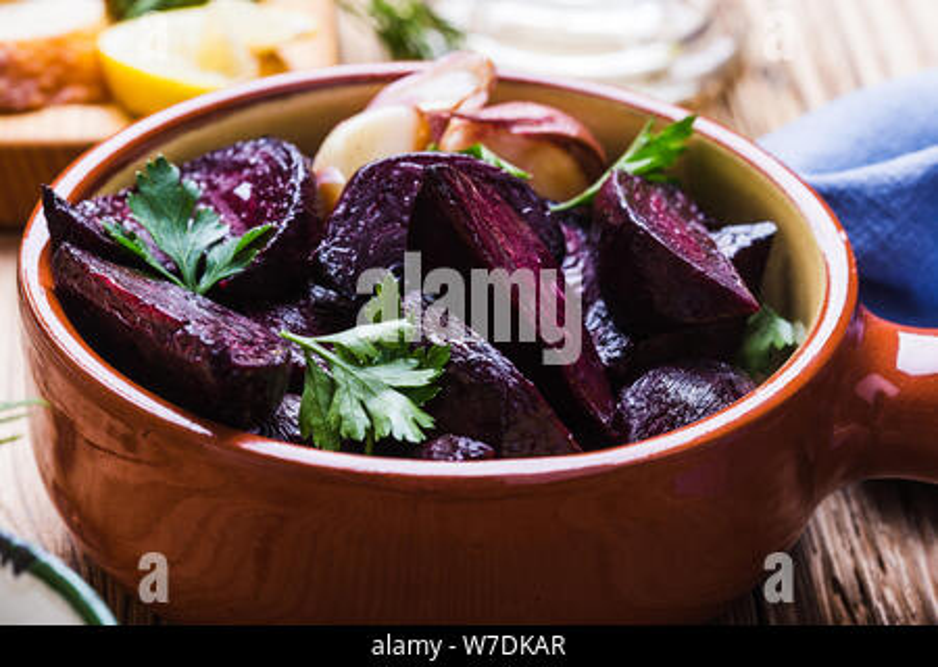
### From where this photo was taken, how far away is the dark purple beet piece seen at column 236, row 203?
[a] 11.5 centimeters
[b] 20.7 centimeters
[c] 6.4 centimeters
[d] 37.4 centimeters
d

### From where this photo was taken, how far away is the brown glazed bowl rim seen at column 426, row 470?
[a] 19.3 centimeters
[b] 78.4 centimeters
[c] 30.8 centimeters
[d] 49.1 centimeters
c

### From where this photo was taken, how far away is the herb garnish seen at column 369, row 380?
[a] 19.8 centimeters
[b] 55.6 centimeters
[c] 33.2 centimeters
c

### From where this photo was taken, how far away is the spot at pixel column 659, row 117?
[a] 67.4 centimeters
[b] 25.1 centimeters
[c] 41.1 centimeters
c

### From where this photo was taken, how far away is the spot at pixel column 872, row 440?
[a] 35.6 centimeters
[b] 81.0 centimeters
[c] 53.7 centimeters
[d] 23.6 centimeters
a

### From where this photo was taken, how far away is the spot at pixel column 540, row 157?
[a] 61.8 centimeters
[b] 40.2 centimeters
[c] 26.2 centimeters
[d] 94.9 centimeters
b

